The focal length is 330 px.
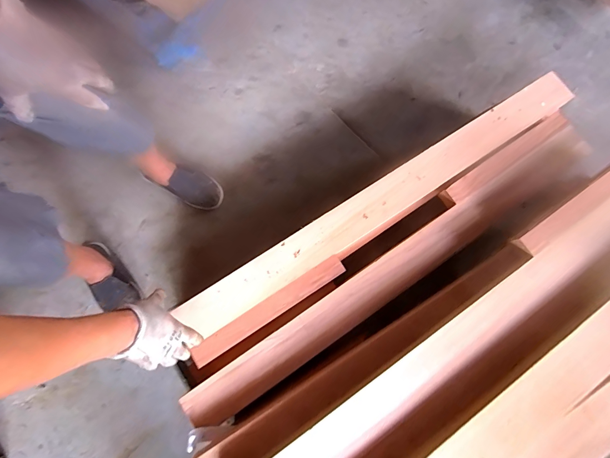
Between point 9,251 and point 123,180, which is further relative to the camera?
point 123,180

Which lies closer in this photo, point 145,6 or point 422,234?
point 422,234

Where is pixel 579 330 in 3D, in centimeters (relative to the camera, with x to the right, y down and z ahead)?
(51.5, 19.0, 62.0)

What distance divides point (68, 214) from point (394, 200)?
91.9cm

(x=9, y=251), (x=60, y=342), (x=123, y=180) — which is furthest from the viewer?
(x=123, y=180)

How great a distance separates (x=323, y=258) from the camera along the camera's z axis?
759mm

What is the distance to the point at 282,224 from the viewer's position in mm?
1001

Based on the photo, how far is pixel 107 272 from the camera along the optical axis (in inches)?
35.10

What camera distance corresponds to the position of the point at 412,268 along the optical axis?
775mm

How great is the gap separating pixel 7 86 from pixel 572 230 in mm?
1037

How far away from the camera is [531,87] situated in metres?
0.849

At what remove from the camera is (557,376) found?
606 millimetres

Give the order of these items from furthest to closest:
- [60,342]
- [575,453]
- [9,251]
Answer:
[575,453] > [9,251] > [60,342]

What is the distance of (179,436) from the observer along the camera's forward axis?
876 millimetres

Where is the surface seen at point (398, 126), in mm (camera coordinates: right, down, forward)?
(313, -342, 1104)

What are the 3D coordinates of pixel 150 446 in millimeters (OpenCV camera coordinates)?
(-417, 586, 891)

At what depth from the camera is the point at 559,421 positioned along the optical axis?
0.597 m

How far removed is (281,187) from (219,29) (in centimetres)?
60.5

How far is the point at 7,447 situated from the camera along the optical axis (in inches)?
33.96

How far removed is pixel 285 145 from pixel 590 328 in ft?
2.911

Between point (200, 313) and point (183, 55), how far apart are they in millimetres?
870

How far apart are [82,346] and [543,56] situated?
1574 millimetres

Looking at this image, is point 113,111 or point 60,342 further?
point 113,111
